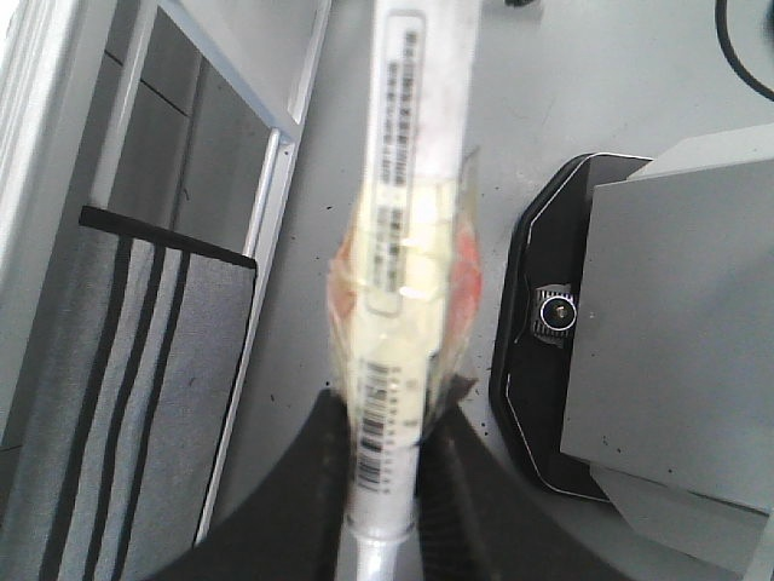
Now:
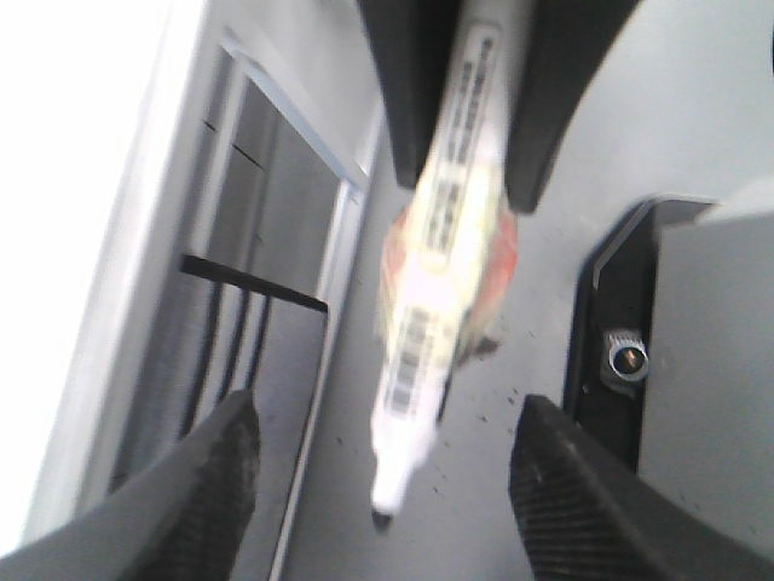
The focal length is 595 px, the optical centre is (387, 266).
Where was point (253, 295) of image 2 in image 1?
[167, 250]
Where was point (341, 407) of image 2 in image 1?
[274, 363]
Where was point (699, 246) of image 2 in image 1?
[629, 204]
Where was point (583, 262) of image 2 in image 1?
[518, 218]
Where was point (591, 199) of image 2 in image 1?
[528, 155]
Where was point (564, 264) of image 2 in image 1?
[499, 220]
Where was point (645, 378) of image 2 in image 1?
[573, 330]
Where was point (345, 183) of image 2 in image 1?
[276, 133]
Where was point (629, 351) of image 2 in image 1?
[559, 304]
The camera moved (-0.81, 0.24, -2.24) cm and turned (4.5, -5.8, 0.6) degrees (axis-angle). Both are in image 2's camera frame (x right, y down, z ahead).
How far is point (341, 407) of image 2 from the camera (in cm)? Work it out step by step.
In image 1: (274, 363)
Lens distortion: small
Corrected for the turn = (274, 363) rotated by (-4.5, 5.8, -0.6) degrees = (335, 411)
Disparity in x = 335 - 341 = -6 px, too small to triangulate
Depth by eye ~ 107.4 cm
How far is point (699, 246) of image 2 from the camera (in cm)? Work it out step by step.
In image 1: (629, 204)
Lens distortion: small
Corrected for the turn = (629, 204) rotated by (-4.5, 5.8, -0.6) degrees = (700, 246)
Disparity in x = 700 - 699 = 1 px, too small to triangulate
Depth by eye ~ 72.7 cm
